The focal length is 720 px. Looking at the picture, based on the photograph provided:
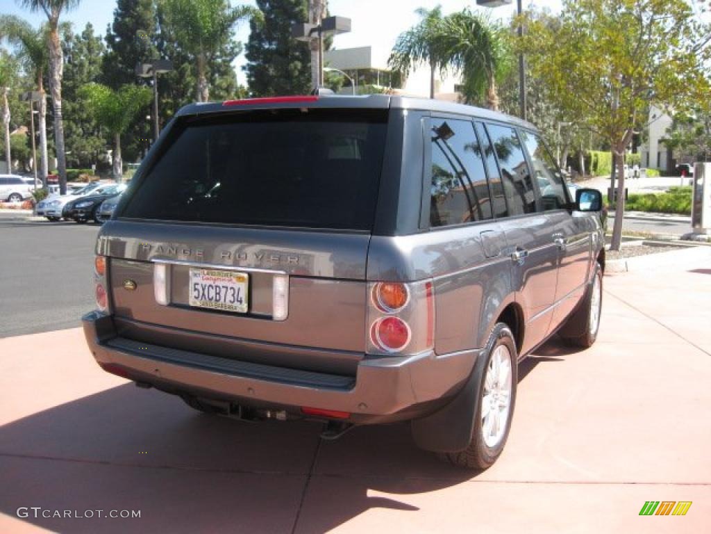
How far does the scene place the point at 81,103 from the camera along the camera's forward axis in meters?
64.5

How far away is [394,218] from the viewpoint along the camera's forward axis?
319cm

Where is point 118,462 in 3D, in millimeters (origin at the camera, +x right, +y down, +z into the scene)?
(-1343, 1107, 4098)

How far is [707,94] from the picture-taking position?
12023mm

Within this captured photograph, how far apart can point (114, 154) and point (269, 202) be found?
45.2m

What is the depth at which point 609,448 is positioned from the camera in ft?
14.2

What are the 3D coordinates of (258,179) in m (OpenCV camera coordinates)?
(-0.49, -0.44, 3.65)

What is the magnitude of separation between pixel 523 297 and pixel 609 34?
30.4 ft

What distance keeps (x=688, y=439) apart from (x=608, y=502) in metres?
1.12

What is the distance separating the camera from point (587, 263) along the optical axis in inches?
234

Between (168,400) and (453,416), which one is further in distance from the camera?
(168,400)

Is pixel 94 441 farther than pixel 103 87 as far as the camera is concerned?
No

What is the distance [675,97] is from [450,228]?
34.8ft

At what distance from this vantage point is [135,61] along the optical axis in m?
56.3

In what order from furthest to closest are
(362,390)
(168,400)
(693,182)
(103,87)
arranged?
(103,87)
(693,182)
(168,400)
(362,390)

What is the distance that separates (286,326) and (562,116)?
1580 centimetres

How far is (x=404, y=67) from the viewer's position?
2323 centimetres

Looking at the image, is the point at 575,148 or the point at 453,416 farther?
the point at 575,148

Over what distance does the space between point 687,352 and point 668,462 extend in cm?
268

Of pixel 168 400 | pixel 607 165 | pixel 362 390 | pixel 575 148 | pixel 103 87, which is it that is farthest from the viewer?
pixel 607 165

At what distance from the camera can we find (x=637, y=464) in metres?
4.10

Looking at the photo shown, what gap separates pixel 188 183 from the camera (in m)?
3.90

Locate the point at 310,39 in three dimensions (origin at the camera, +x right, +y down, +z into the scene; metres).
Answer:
(-1.15, -5.86, 18.64)
